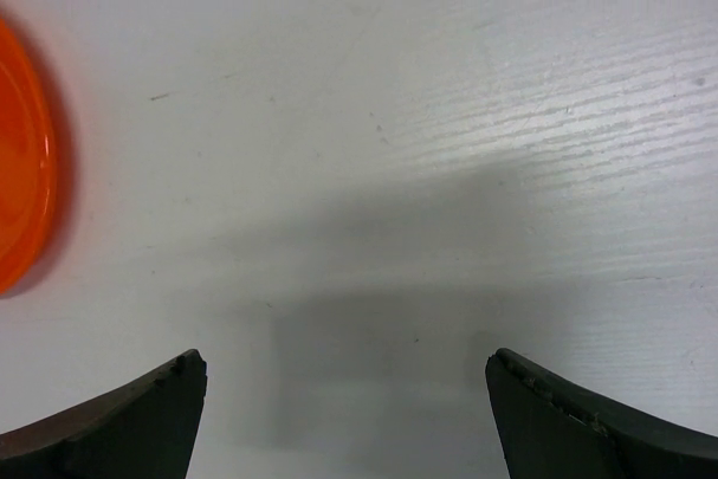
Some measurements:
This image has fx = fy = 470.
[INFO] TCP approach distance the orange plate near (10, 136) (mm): 108
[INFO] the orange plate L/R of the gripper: left
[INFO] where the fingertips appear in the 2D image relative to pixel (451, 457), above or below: above
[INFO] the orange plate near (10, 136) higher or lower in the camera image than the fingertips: higher
